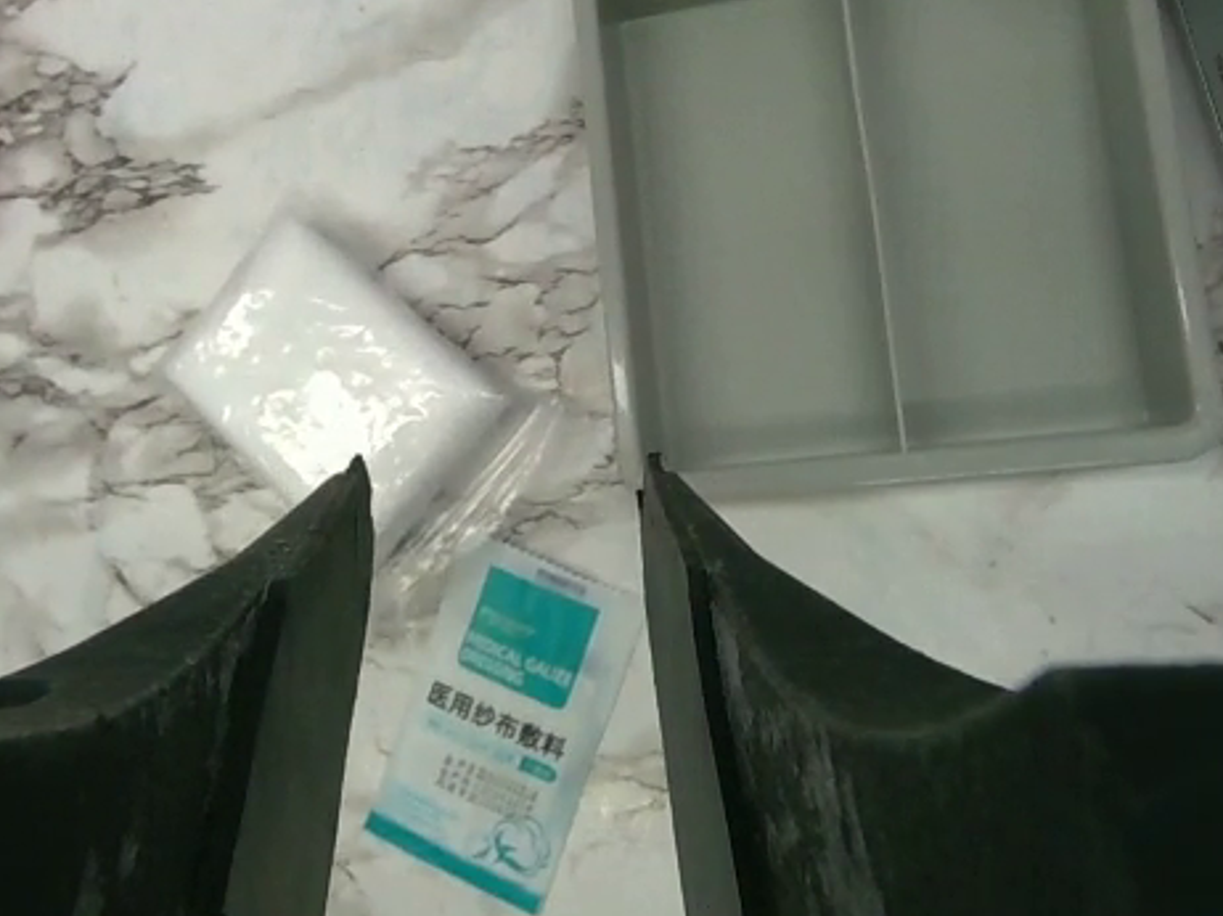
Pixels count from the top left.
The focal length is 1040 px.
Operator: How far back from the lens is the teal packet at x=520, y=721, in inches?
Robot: Close to 12 inches.
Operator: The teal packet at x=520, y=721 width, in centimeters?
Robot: It measures about 5 centimeters.
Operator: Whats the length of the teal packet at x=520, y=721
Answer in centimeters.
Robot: Around 10 centimeters long.
